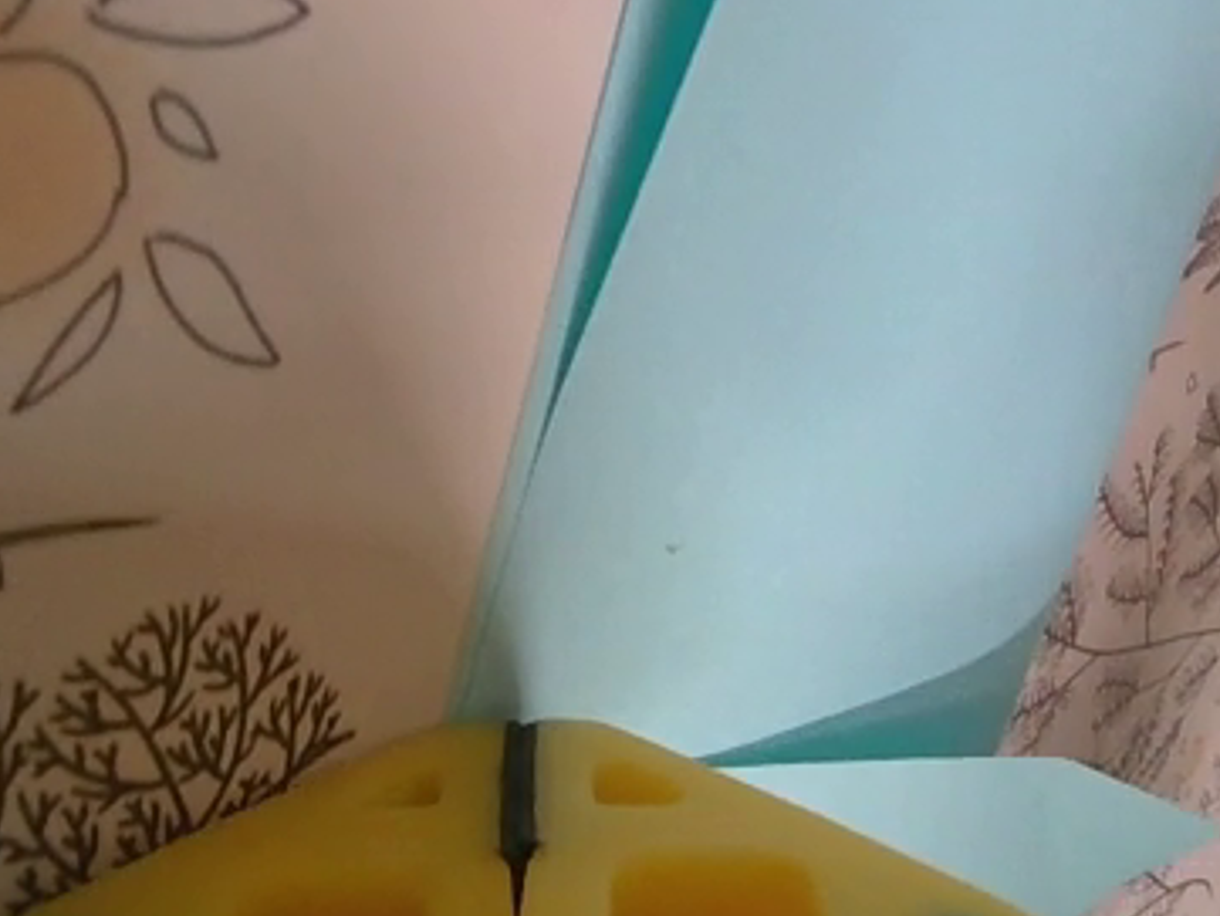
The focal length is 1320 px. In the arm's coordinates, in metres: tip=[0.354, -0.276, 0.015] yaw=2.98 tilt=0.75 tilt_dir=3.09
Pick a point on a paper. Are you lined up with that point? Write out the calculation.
Paper: pixel (887, 295)
Where the gripper would land if it went straight down: (496, 769)
Offset right in the image ~ 0.043 m
Offset up in the image ~ 0.025 m
Image right, in the arm's axes = (cos(yaw), sin(yaw)) = (cos(2.98), sin(2.98)) = (-0.987, 0.161)
Image up, in the arm's axes = (-sin(yaw), cos(yaw)) = (-0.161, -0.987)
Move = offset right * image right + offset up * image up = 0.043 * (-0.987, 0.161) + 0.025 * (-0.161, -0.987) = (-0.046, -0.018) m
New position = tip + move = (0.354, -0.276) + (-0.046, -0.018) = (0.308, -0.294) m
Length of the move = sqrt((-0.046)**2 + (-0.018)**2) = 0.049 m
Lined up (within 0.02 m)? 0.049 >= 0.02, so no
